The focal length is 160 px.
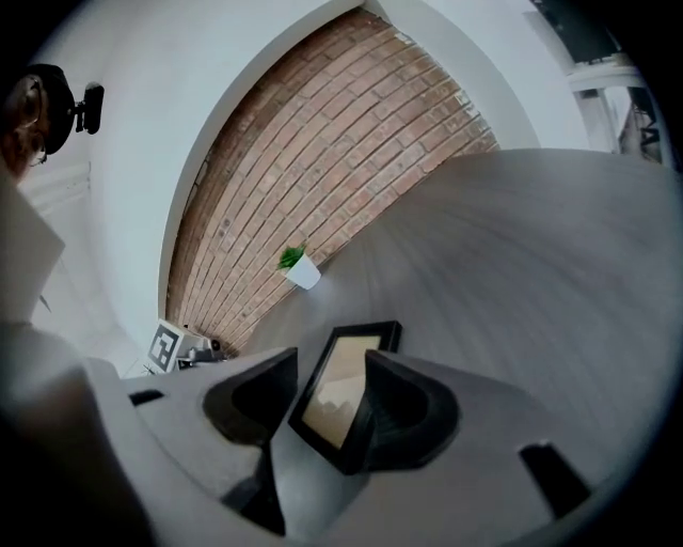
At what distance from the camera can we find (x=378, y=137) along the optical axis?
43.6 cm

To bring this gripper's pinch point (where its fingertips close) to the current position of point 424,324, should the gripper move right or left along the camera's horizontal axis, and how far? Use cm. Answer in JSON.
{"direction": "right", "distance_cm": 10.4}

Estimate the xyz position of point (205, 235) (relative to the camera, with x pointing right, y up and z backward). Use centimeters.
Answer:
(-65.5, 18.9, -68.9)

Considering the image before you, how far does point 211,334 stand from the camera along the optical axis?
1.156 meters

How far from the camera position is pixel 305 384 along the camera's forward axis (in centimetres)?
22.1

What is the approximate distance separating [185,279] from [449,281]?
133.8 cm

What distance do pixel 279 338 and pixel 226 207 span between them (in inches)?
23.44

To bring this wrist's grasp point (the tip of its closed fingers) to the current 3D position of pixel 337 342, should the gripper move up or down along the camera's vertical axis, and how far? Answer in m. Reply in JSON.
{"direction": "down", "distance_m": 0.052}

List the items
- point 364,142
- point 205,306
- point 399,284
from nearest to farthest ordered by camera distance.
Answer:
1. point 399,284
2. point 364,142
3. point 205,306

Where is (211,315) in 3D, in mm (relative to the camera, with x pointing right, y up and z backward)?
(-901, -320, -1009)

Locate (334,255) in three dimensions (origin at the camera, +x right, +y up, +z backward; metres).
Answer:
(0.003, 0.066, -0.636)

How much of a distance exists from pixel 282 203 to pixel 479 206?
605mm

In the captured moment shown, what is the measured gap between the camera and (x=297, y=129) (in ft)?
1.469

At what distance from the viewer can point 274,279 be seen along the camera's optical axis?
766 millimetres

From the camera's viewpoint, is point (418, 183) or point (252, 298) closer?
point (418, 183)

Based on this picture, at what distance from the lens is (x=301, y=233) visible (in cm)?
63.7

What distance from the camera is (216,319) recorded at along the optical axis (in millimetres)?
1026

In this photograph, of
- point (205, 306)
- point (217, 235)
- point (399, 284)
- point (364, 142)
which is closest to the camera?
point (399, 284)

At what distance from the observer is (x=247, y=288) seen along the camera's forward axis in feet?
2.696

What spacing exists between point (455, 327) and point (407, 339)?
5.2cm

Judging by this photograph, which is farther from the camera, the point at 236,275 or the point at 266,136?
the point at 236,275

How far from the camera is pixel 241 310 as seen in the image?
0.918 m

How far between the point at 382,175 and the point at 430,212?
287mm

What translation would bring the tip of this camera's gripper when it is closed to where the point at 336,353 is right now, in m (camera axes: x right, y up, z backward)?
(0.011, -0.061, -0.107)

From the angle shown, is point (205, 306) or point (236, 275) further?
point (205, 306)

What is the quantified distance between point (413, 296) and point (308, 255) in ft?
1.771

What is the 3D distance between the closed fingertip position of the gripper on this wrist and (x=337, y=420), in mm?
100
